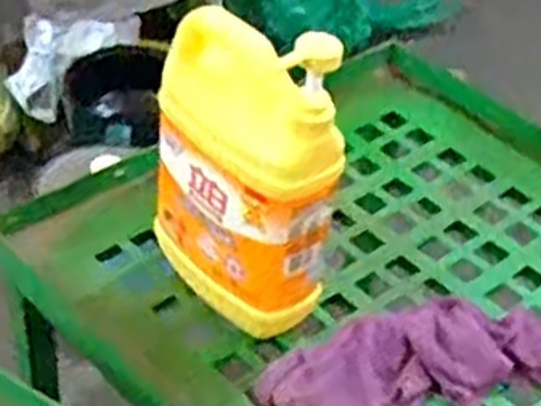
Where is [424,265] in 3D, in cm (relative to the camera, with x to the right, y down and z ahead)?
(13.2, 5.4, 89.1)

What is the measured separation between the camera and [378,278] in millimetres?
870

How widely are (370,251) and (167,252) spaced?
181 mm

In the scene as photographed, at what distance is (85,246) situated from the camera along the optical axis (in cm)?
85.5

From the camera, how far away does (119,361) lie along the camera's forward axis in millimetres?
758

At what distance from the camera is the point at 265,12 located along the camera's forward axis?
1669 millimetres

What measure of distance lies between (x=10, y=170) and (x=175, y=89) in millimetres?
775

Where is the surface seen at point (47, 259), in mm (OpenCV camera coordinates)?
(-180, 46, 833)

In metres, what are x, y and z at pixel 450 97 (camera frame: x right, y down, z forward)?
(0.181, -0.106, 1.060)

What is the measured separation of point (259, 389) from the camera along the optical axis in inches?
29.82

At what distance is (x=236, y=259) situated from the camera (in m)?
0.752

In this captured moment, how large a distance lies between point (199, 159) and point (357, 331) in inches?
6.86

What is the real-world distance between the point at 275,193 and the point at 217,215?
0.197 ft

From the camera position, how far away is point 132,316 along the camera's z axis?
0.793 m

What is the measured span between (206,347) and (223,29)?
0.791 ft

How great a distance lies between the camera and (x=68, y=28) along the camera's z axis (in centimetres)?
149.4

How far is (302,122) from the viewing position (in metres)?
0.681
